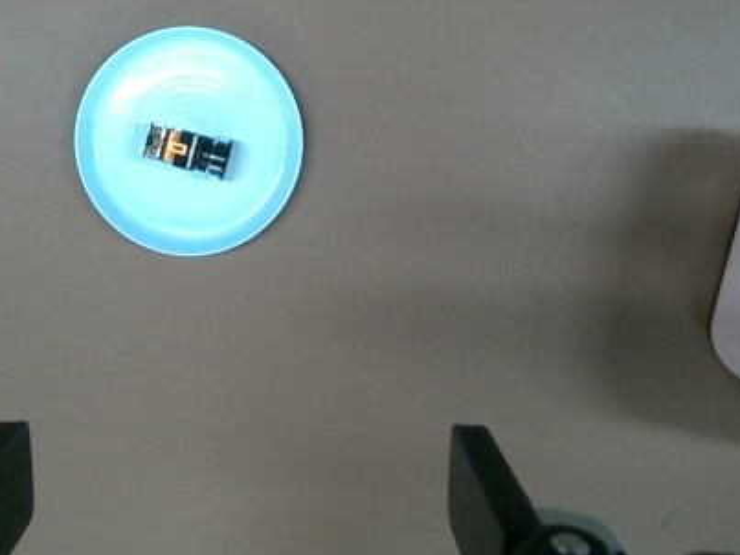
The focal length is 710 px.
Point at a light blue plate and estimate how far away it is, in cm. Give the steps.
Location: (199, 81)
Edge pixels: (76, 142), (302, 142)
Size in pixels = 302 - 76 = 226 px
Physical size ≈ 18.5 cm
Depth = focal length × physical size / size in pixels = 710 × 18.5 / 226 = 58.1 cm
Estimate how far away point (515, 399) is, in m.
0.61
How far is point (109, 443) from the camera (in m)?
0.62
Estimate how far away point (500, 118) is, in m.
0.59
